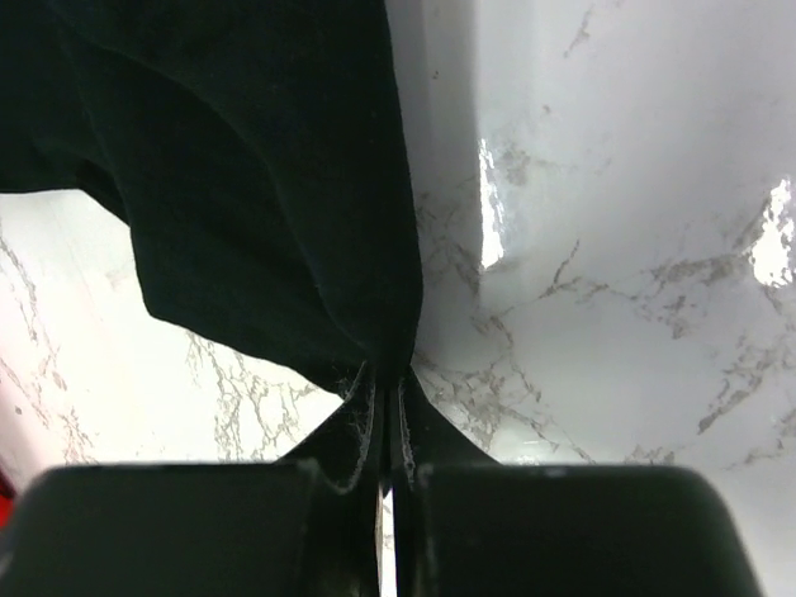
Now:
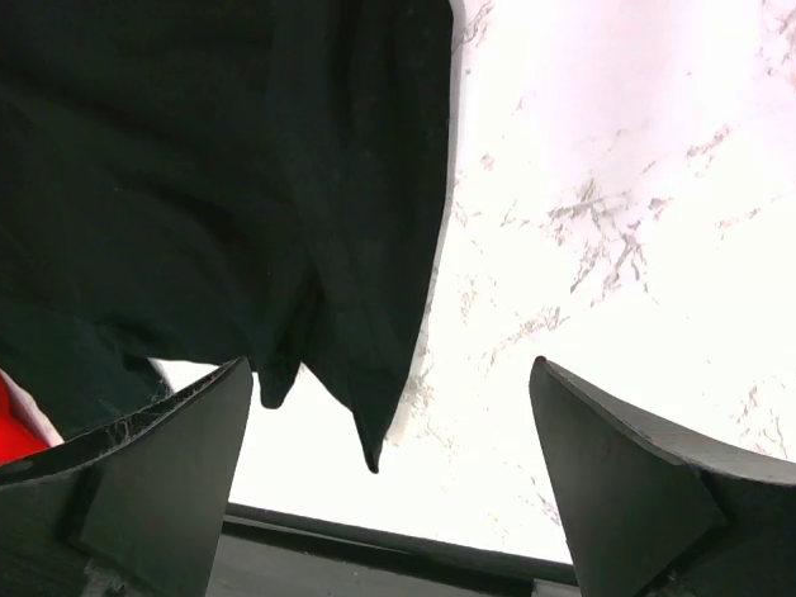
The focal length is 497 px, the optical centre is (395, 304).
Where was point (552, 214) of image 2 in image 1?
[659, 274]
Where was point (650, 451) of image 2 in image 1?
on the gripper
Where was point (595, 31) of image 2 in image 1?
out of view
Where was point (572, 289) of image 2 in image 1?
[702, 425]
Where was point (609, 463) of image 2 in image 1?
on the gripper
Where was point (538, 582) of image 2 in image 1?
out of view
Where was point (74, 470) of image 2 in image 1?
on the gripper
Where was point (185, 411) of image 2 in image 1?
on the gripper
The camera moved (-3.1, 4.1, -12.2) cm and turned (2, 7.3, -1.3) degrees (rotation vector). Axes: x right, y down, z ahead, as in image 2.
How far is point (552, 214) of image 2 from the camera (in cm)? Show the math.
Match in image 1: (659, 274)
Lens distortion: small
With the camera's turn undone = (659, 274) rotated by (-2, -7.3, 1.3) degrees = (583, 298)
Parallax in y = 298 - 214 = 84 px
Pixels from centre = 298 - 304 = -6 px
Depth = (focal length · move down - pixels from centre · move ahead) / parallax = (497 · 4.1 - (-6) · (-12.2)) / 84 = (2037.7 - 73.2) / 84 = 1964.5 / 84 = 23.4 cm
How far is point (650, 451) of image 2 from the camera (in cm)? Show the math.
Match in image 1: it moves with the camera, so can't triangulate
Depth by eye ≈ 8.0 cm
